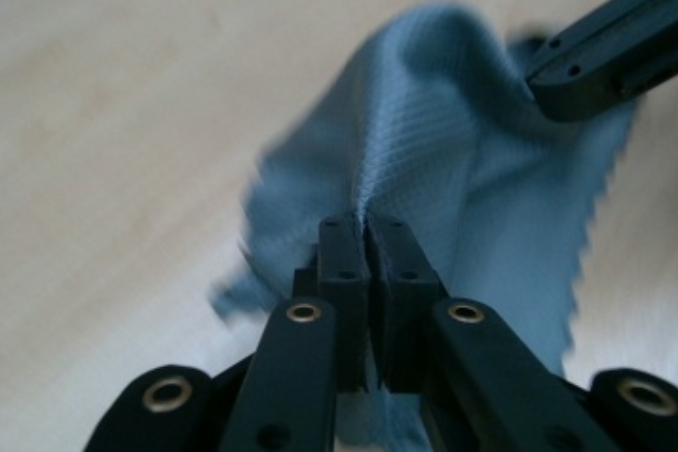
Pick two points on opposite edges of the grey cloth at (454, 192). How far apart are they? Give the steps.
Real size ≈ 12.8 cm
Opposite edges: (282, 144), (585, 229)
Size in the image = √((585 - 282)² + (229 - 144)²) = 315 px
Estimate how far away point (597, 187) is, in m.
0.166
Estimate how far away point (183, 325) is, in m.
0.148
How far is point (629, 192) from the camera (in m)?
0.164
